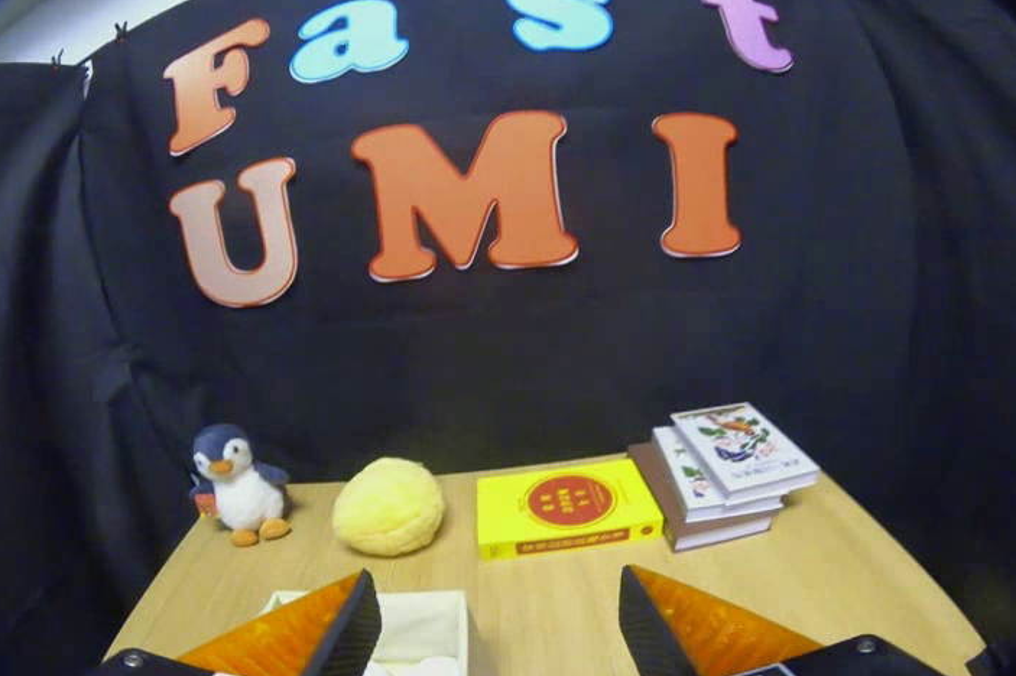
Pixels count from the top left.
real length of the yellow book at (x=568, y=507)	0.26 meters
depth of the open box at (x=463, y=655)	0.30 meters
